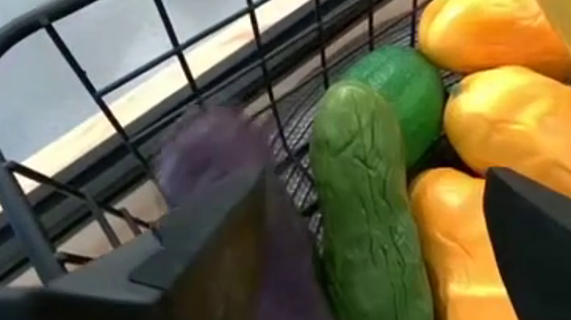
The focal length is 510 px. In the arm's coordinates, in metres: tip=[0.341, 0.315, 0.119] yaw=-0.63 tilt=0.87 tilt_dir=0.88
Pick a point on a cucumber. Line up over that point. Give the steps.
Cucumber: pixel (368, 214)
Spot straight below the gripper: (355, 261)
Gap right in the image ≈ 0.004 m
Gap up in the image ≈ 0.014 m
Image right, in the arm's axes = (cos(yaw), sin(yaw)) = (cos(-0.63), sin(-0.63)) = (0.808, -0.589)
Image up, in the arm's axes = (-sin(yaw), cos(yaw)) = (0.589, 0.808)
Move = gap right * image right + gap up * image up = 0.004 * (0.808, -0.589) + 0.014 * (0.589, 0.808) = (0.011, 0.009) m
Target = tip + move = (0.341, 0.315) + (0.011, 0.009) = (0.352, 0.324) m
Length of the move = sqrt(0.011^2 + 0.009^2) = 0.014 m
Lined up to begin with (within 0.02 m)? 0.014 < 0.02, so yes
